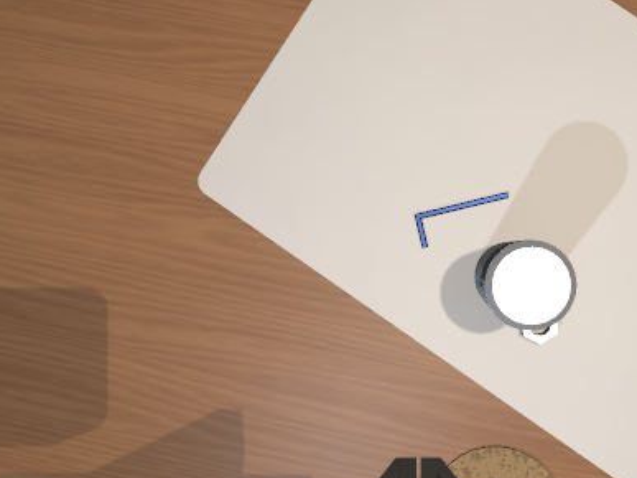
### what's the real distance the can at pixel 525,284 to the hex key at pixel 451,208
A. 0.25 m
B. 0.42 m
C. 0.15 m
C

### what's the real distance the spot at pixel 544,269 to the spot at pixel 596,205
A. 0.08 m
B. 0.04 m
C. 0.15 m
C

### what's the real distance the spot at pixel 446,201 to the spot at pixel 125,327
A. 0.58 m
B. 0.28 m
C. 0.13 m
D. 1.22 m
B

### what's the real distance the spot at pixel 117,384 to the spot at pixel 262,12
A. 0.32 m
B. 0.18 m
A

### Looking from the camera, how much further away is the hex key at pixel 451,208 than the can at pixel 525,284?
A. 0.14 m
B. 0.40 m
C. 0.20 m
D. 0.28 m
A

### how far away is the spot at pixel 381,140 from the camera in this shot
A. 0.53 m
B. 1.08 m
A

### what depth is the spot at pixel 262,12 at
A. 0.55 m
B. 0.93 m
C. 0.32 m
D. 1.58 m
A

